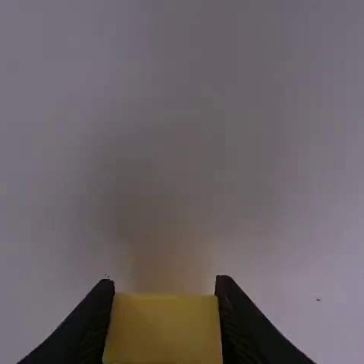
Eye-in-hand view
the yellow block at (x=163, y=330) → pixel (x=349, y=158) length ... 0.080 meters
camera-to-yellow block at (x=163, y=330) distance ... 0.081 meters
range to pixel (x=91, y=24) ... 0.081 meters
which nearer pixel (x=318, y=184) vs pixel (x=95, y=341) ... Pixel (x=95, y=341)
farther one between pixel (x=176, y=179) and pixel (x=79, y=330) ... Pixel (x=176, y=179)
